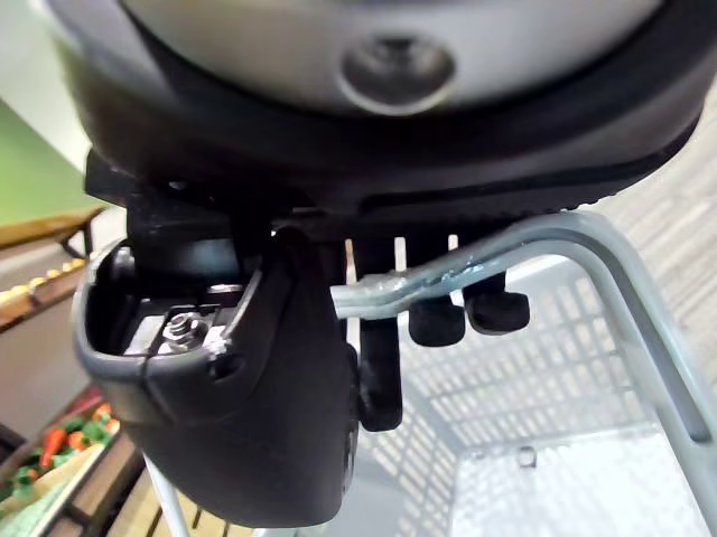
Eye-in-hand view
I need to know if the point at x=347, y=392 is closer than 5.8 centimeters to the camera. no
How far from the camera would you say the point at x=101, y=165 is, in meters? roughly 0.061 meters
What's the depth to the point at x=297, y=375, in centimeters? roughly 6.2 centimeters
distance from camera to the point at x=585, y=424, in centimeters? roughly 30.2 centimeters
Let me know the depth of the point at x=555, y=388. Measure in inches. roughly 12.1 inches
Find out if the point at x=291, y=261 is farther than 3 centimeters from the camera yes
